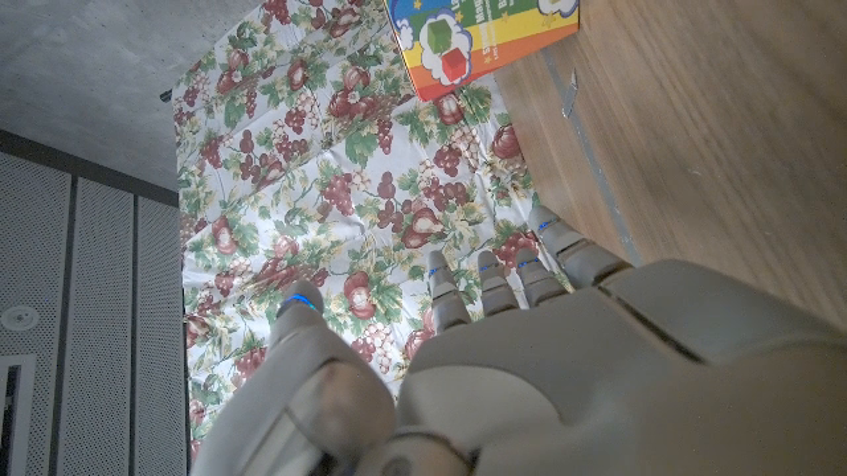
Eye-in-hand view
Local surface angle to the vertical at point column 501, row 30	3 degrees
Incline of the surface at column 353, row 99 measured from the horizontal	85 degrees
